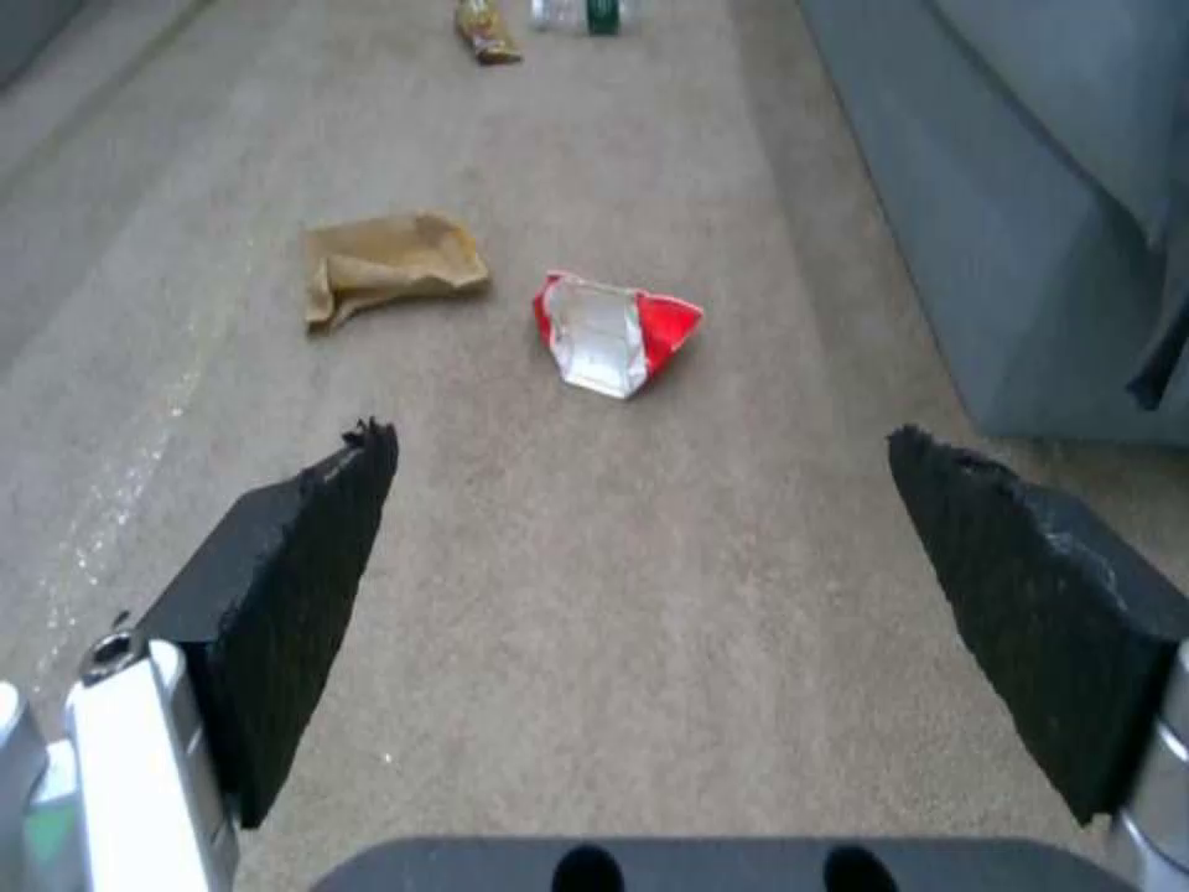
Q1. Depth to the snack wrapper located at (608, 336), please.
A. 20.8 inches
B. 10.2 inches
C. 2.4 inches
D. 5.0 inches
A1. A

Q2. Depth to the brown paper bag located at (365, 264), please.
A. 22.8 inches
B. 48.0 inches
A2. A

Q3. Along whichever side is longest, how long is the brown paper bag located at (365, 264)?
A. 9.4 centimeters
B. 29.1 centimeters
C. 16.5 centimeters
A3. C

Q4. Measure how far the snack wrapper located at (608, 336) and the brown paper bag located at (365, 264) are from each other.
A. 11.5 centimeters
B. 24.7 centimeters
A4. B

